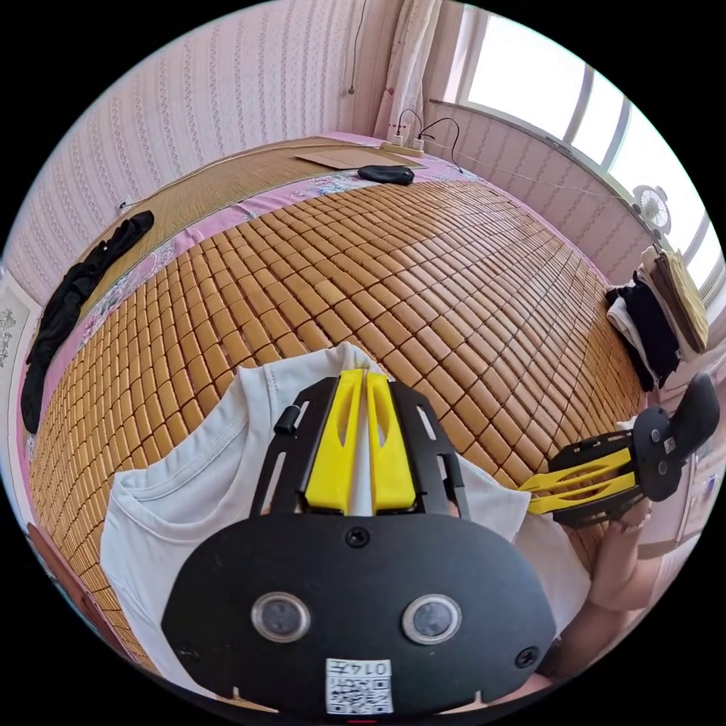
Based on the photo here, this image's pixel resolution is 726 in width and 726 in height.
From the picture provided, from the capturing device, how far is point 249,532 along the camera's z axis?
43 millimetres

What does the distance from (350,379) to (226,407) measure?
0.456ft

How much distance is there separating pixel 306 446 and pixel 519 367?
280mm

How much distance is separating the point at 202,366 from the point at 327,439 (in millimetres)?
207

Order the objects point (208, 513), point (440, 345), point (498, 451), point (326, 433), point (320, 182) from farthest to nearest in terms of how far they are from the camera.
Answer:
point (320, 182) > point (440, 345) > point (498, 451) > point (208, 513) > point (326, 433)

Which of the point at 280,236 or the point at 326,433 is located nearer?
the point at 326,433

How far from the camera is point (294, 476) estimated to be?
0.211 ft

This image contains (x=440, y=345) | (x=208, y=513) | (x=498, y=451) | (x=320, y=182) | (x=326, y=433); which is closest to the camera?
(x=326, y=433)

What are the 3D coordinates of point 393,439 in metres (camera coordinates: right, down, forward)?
(0.011, 0.027, 0.080)

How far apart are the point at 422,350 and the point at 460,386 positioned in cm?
5.9

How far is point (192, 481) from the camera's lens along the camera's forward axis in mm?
144

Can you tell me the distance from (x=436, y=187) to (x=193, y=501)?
85.0cm

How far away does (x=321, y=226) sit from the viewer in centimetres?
31.9

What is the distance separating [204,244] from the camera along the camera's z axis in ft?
0.96

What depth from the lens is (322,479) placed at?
0.07 metres

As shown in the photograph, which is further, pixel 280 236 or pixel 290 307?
pixel 280 236

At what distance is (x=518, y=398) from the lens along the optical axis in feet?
0.71

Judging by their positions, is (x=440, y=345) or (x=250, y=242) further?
(x=250, y=242)

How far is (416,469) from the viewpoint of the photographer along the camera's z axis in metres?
0.07

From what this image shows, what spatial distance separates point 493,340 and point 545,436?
5.58 inches

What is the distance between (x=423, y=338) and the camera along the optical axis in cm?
23.8

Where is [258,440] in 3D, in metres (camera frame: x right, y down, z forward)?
(-0.092, 0.061, 0.165)

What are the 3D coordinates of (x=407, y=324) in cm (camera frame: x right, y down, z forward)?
(5.1, -5.4, 24.4)
